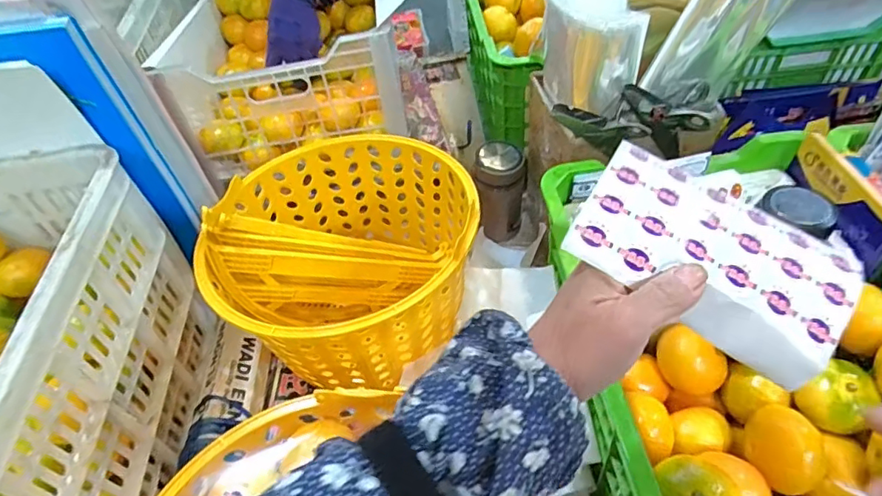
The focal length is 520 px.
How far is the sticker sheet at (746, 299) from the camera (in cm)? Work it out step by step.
Opposite edges: (593, 187), (841, 335)
True size ≈ 16.2 cm
Apparent size = √((841 − 593)² + (335 − 187)²) = 289 px
Depth = focal length × true size / apparent size = 520 × 16.2 / 289 = 29.1 cm
